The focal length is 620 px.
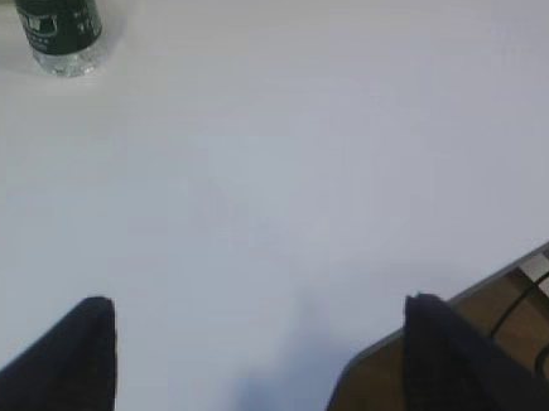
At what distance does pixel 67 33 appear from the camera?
0.469 m

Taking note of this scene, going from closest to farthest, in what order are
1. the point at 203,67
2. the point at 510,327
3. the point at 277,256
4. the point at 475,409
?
the point at 475,409 < the point at 277,256 < the point at 203,67 < the point at 510,327

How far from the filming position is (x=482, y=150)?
474 millimetres

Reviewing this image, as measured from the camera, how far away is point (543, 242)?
1.410ft

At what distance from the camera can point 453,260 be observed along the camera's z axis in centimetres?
41.9

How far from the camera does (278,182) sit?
45.1 cm

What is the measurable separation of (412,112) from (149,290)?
0.249 meters

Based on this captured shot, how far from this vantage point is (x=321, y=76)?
0.517 m

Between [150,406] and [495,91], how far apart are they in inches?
14.13

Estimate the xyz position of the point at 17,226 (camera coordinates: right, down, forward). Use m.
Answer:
(-0.177, 0.014, 0.423)

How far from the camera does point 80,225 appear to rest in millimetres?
425

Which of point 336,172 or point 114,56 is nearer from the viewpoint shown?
point 336,172

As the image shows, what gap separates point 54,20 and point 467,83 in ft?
1.087

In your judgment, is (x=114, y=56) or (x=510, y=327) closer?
(x=114, y=56)

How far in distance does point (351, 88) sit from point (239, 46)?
0.108m

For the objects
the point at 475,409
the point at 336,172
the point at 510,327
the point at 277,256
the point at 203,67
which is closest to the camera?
the point at 475,409

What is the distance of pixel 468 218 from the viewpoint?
0.438 meters

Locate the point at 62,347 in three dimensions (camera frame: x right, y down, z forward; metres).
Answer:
(-0.033, 0.022, 0.096)

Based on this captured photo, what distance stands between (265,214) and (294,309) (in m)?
0.073

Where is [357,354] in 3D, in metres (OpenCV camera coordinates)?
(0.050, 0.089, 0.380)

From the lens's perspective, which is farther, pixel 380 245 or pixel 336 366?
pixel 380 245

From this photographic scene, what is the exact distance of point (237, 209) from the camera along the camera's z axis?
436 millimetres

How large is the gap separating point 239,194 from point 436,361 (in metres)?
0.345
